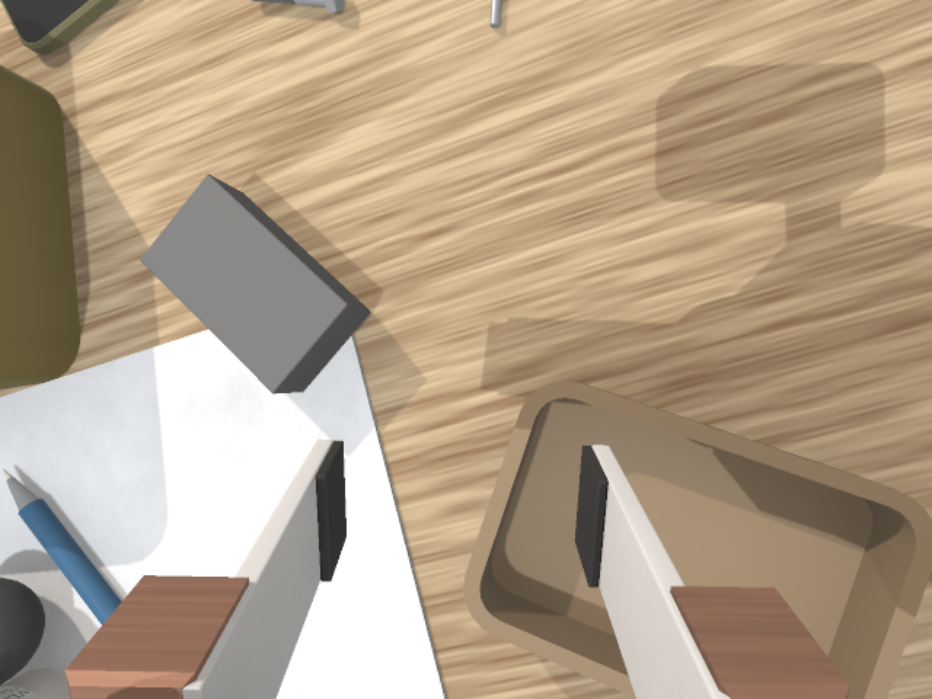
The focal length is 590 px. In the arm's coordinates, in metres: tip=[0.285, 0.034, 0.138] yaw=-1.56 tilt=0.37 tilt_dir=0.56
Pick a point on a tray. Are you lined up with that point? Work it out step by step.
Tray: at (705, 530)
Where the gripper would land: (513, 443)
Offset right in the picture ≈ 0.067 m
Offset up in the picture ≈ -0.027 m
Picture right, in the arm's axes = (cos(yaw), sin(yaw)) = (cos(-1.56), sin(-1.56)) = (0.011, -1.000)
Picture up, in the arm's axes = (-sin(yaw), cos(yaw)) = (1.000, 0.011)
Move = offset right · picture right + offset up · picture up = 0.067 · (0.011, -1.000) + (-0.027) · (1.000, 0.011) = (-0.026, -0.067) m
Goal = tip + move = (0.285, 0.034) + (-0.026, -0.067) = (0.259, -0.033) m
Distance to move = √((-0.026)² + (-0.067)²) = 0.072 m
Lined up (within 0.02 m)? 0.072 ≥ 0.02, so no
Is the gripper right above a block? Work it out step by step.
Block: at (254, 287)
Where the gripper would land: (513, 443)
Offset right in the picture ≈ -0.092 m
Offset up in the picture ≈ 0.056 m
Picture right, in the arm's axes = (cos(yaw), sin(yaw)) = (cos(-1.56), sin(-1.56)) = (0.011, -1.000)
Picture up, in the arm's axes = (-sin(yaw), cos(yaw)) = (1.000, 0.011)
Move = offset right · picture right + offset up · picture up = -0.092 · (0.011, -1.000) + 0.056 · (1.000, 0.011) = (0.055, 0.093) m
Goal = tip + move = (0.285, 0.034) + (0.055, 0.093) = (0.340, 0.127) m
Distance to move = √(0.055² + 0.093²) = 0.108 m
Lined up (within 0.02 m)? 0.108 ≥ 0.02, so no
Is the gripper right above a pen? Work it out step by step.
Pen: at (64, 551)
Where the gripper would land: (513, 443)
Offset right in the picture ≈ -0.183 m
Offset up in the picture ≈ -0.050 m
Picture right, in the arm's axes = (cos(yaw), sin(yaw)) = (cos(-1.56), sin(-1.56)) = (0.011, -1.000)
Picture up, in the arm's axes = (-sin(yaw), cos(yaw)) = (1.000, 0.011)
Move = offset right · picture right + offset up · picture up = -0.183 · (0.011, -1.000) + (-0.050) · (1.000, 0.011) = (-0.052, 0.182) m
Goal = tip + move = (0.285, 0.034) + (-0.052, 0.182) = (0.233, 0.216) m
Distance to move = √((-0.052)² + 0.182²) = 0.189 m
Lined up (within 0.02 m)? 0.189 ≥ 0.02, so no
